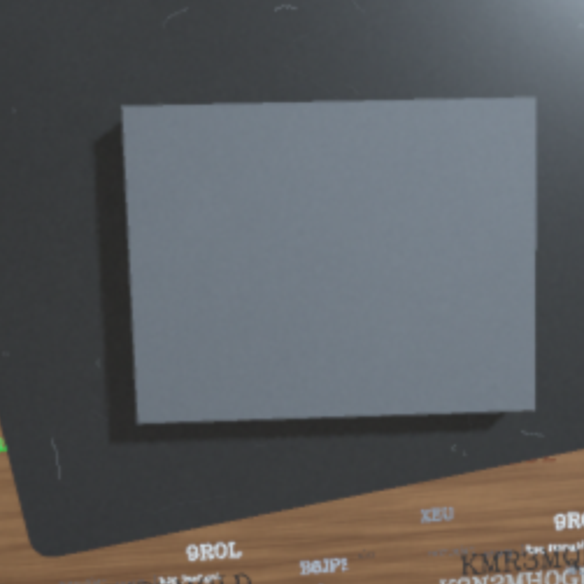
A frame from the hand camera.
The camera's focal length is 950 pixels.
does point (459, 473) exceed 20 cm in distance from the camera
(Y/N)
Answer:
Y
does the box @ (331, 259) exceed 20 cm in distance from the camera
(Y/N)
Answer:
Y
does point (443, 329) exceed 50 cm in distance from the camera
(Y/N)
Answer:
N
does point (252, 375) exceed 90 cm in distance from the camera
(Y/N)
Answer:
N
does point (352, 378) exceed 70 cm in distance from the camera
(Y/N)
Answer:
N
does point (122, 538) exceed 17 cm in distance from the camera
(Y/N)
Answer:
Y
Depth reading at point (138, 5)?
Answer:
Approximately 38.2 cm.
